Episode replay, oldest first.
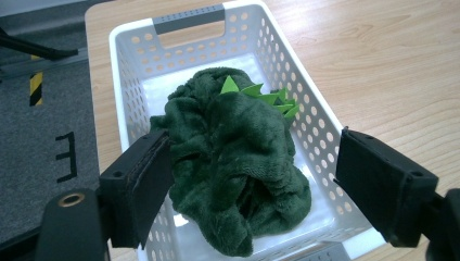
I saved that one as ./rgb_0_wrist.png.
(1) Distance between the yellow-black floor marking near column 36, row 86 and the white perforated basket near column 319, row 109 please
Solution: 126.7 cm
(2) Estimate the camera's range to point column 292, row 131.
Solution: 26.9 cm
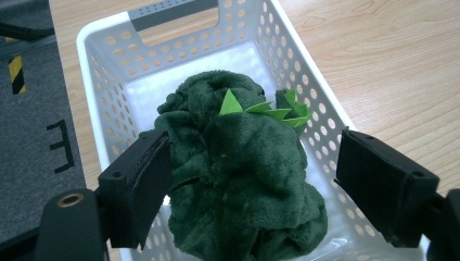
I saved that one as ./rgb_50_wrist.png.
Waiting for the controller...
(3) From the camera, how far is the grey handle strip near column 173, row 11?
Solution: 20.8 cm
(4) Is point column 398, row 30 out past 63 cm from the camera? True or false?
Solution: false
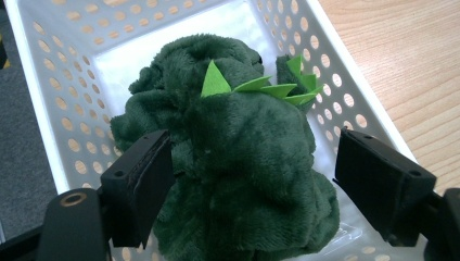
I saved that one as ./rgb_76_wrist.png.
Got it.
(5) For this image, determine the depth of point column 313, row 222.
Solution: 10.0 cm
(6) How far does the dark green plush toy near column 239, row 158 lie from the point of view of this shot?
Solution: 11.0 cm
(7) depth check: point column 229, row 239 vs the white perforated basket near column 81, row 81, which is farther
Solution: the white perforated basket near column 81, row 81
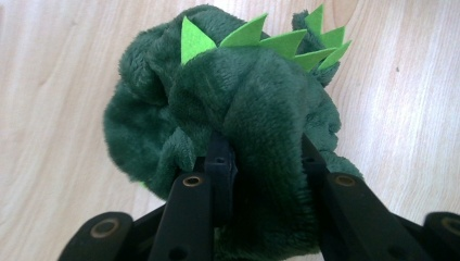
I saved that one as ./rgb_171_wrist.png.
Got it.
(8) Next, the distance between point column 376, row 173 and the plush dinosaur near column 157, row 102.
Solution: 17.0 cm
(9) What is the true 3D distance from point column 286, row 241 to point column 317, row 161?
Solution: 2.7 cm
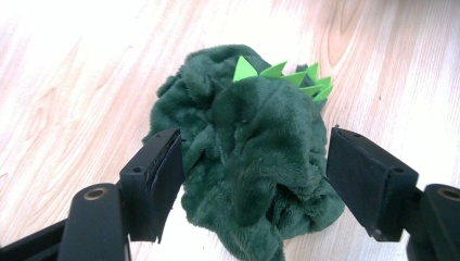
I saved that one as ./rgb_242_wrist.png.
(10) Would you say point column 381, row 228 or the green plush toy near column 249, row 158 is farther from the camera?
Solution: the green plush toy near column 249, row 158
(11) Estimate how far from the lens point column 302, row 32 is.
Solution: 24.5 cm
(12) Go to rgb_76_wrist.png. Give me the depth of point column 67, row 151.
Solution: 13.1 cm
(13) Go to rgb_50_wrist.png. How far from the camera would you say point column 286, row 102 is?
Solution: 22.5 cm
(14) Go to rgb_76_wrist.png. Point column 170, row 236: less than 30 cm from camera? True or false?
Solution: true
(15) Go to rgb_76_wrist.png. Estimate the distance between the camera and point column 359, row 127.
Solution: 14.2 cm
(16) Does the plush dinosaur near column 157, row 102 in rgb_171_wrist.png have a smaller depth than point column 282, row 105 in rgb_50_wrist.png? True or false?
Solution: true
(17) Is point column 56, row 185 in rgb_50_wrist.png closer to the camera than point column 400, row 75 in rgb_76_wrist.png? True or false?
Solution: false
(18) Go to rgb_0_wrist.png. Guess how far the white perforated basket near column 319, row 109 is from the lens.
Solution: 20.7 cm
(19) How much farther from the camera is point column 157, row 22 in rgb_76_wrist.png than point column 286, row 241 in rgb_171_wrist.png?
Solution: 13.5 cm
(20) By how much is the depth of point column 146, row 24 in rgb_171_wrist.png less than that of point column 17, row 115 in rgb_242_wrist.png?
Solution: 6.3 cm
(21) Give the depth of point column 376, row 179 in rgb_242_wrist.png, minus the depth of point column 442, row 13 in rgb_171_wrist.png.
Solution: -11.2 cm
